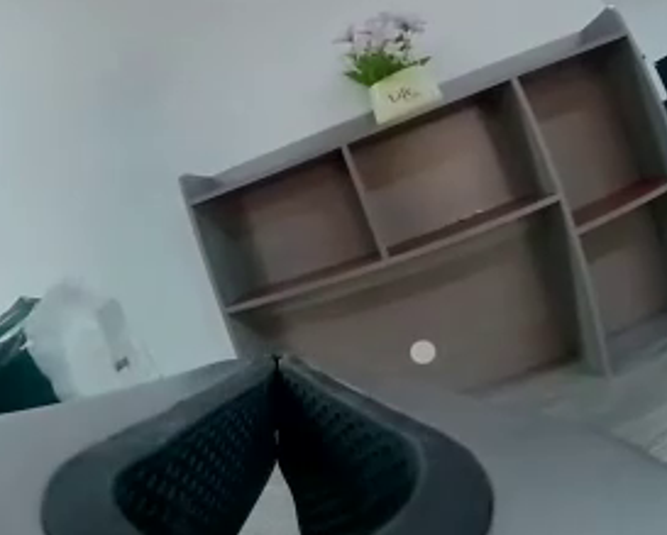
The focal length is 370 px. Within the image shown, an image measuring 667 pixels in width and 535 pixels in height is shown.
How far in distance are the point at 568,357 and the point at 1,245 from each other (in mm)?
1573

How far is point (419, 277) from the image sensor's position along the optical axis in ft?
2.463

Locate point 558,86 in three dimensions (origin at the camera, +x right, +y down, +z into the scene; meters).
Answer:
(0.473, -0.344, 0.645)

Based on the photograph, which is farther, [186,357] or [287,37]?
[186,357]

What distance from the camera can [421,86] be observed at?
1.883ft

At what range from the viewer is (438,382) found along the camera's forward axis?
2.577 ft

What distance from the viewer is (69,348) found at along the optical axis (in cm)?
16.9

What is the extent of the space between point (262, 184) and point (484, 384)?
2.039 ft

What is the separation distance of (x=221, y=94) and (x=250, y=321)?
1.671 feet

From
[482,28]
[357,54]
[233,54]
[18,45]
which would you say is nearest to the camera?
[357,54]

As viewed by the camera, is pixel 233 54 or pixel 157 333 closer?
pixel 233 54

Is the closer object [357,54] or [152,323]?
[357,54]

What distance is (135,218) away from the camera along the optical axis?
2.704ft

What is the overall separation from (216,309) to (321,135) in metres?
0.457

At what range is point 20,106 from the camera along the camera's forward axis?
0.829 metres

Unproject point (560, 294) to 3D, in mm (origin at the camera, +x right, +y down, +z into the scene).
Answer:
(454, 68, 707)

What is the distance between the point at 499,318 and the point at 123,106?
1.006 metres

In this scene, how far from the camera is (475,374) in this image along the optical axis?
77.2 centimetres

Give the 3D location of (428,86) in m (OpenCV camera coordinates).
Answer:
(0.171, -0.301, 0.575)

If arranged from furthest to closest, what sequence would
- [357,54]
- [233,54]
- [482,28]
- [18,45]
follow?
[18,45]
[233,54]
[482,28]
[357,54]

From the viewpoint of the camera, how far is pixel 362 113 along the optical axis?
0.707 metres

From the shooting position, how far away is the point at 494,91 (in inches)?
23.41

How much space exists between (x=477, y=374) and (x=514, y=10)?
0.763 metres
